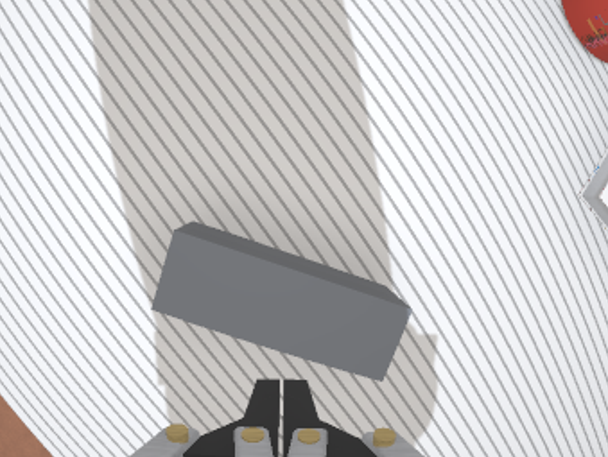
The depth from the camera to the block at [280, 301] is 195 millimeters.
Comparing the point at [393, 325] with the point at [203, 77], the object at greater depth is the point at [203, 77].
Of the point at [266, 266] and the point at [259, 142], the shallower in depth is the point at [266, 266].
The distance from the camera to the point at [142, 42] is 227 millimeters.
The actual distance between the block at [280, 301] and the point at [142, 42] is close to 158 millimeters.
